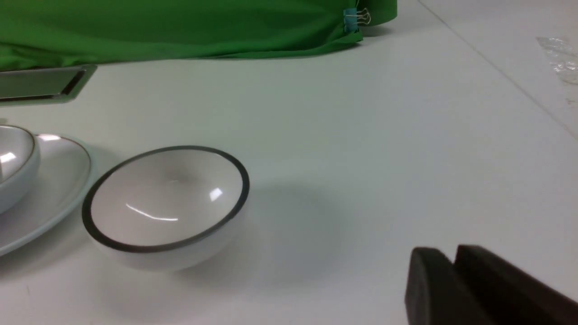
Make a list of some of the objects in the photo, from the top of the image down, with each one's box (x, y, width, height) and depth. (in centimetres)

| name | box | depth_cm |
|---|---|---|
| green cloth | [0, 0, 397, 71] | 59.4 |
| metal tray | [0, 65, 97, 41] | 56.1 |
| white bowl | [0, 125, 40, 89] | 35.7 |
| white plate | [0, 134, 95, 121] | 38.7 |
| white bowl | [82, 146, 167, 125] | 32.3 |

